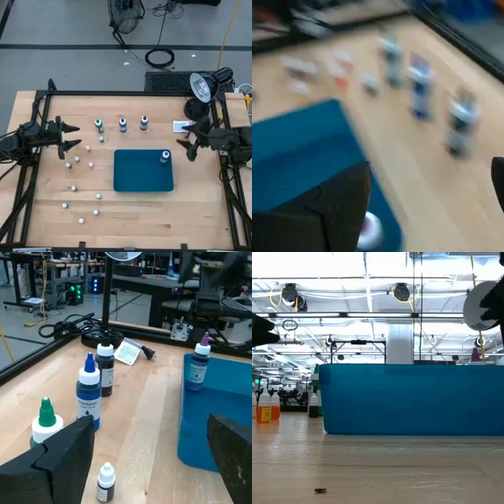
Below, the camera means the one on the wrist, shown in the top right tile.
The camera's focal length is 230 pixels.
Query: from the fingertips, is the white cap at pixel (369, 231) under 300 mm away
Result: yep
